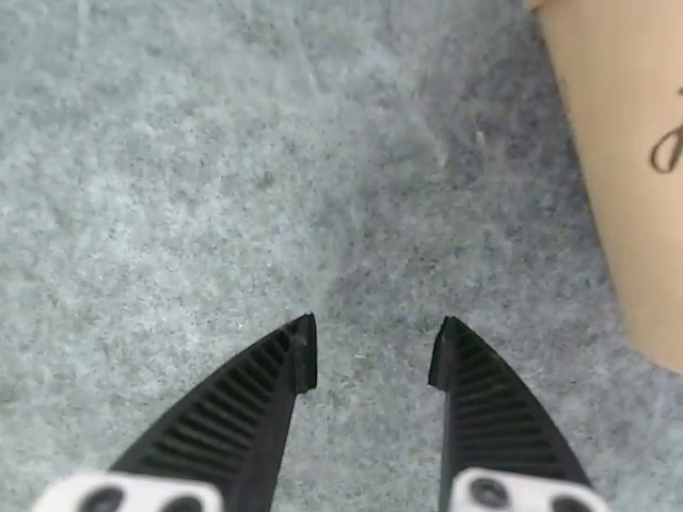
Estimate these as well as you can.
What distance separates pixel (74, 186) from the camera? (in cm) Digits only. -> 13.7
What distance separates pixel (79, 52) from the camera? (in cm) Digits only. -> 13.2
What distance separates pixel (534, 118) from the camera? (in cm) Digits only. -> 13.3
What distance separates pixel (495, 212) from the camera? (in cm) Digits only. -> 13.7
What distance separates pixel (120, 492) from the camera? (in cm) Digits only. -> 7.2
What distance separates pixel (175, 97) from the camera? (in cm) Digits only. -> 13.3
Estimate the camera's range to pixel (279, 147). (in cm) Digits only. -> 13.5
